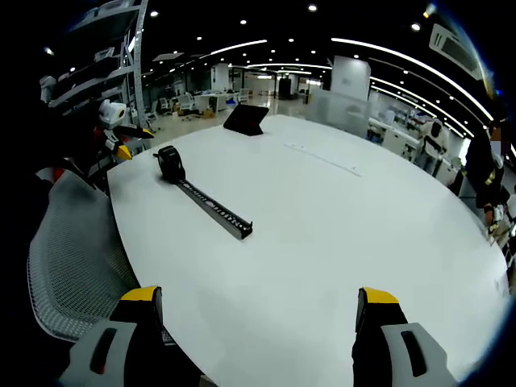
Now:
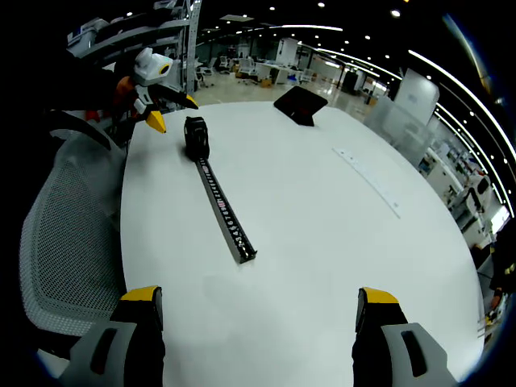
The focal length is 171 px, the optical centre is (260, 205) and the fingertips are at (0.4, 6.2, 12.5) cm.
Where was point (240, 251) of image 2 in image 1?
[239, 228]
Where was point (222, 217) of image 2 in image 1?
[214, 212]
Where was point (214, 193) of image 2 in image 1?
[201, 199]
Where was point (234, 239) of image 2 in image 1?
[230, 222]
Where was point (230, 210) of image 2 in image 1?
[219, 204]
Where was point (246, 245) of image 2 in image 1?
[241, 223]
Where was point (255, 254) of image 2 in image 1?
[251, 227]
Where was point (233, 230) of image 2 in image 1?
[227, 217]
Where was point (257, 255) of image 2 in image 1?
[253, 227]
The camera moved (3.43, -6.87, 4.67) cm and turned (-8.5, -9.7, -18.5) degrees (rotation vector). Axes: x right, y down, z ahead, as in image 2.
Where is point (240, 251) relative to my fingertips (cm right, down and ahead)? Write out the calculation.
Same point in image 1: (239, 228)
Lens distortion: small
Corrected for the turn = (239, 228) rotated by (8.5, 9.7, 18.5) degrees = (266, 200)
Disparity in y = 200 − 251 = -51 px
Pixels from centre = 200 − 205 = -5 px
Depth = (focal length × move down − pixels from centre × move ahead) ÷ disparity = (171 × (-6.87) − (-5) × 4.67) ÷ (-51) = (-1174.77 − (-23.35)) ÷ (-51) = -1151.42 ÷ (-51) = 22.6 cm
Right of the camera ≈ -2.6 cm
Down from the camera ≈ 6.2 cm
From the fingertips = (right, down, depth) − fingertips = (-2.6, 6.2, 22.6) − (0.4, 6.2, 12.5) = (-3.0, 0.0, 10.1) cm
If I closed now, would that point be between the fingertips? no
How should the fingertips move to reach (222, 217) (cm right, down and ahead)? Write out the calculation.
Same point in image 1: (214, 212)
Lens distortion: small
Corrected for the turn = (214, 212) rotated by (8.5, 9.7, 18.5) degrees = (247, 177)
Disparity in y = 177 − 217 = -40 px
Pixels from centre = 177 − 205 = -28 px
Depth = (focal length × move down − pixels from centre × move ahead) ÷ disparity = (171 × (-6.87) − (-28) × 4.67) ÷ (-40) = (-1174.77 − (-130.76)) ÷ (-40) = -1044.01 ÷ (-40) = 26.1 cm
Right of the camera = (x − centre x) × depth ÷ focal length = (222 − 260) × 26.1 ÷ 171 = -5.8 cm
Down from the camera = (y − centre y) × depth ÷ focal length = (217 − 205) × 26.1 ÷ 171 = 1.8 cm
From the fingertips = (right, down, depth) − fingertips = (-5.8, 1.8, 26.1) − (0.4, 6.2, 12.5) = (-6.2, -4.4, 13.6) cm
If I closed now, would that point be between the fingertips? no
